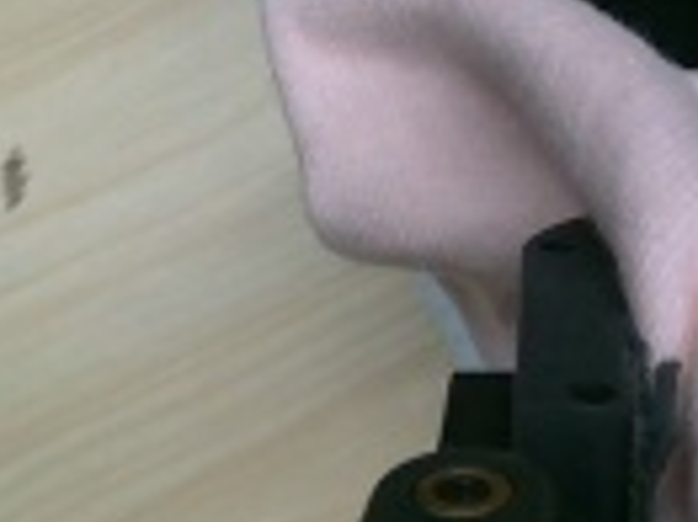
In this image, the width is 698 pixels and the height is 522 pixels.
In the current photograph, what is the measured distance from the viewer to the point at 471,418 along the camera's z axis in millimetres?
90

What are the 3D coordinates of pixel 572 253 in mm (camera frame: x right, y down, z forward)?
(20, -1, 104)

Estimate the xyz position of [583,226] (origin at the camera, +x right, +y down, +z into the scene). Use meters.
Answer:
(0.023, -0.003, 0.112)

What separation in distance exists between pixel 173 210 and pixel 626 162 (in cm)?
22.7

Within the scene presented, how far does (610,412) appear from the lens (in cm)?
7.9

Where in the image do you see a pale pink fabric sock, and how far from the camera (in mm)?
[503,98], 125 mm

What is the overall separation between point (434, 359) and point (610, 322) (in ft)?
0.699

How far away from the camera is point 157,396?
1.014ft

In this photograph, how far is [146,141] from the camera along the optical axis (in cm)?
31.9

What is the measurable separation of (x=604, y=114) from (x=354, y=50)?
0.128 ft

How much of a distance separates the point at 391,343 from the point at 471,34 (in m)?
0.185

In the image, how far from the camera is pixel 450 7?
12.5 cm

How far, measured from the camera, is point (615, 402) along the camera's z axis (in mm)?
80

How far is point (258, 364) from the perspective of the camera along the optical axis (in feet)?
1.007

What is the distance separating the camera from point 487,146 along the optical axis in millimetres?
131
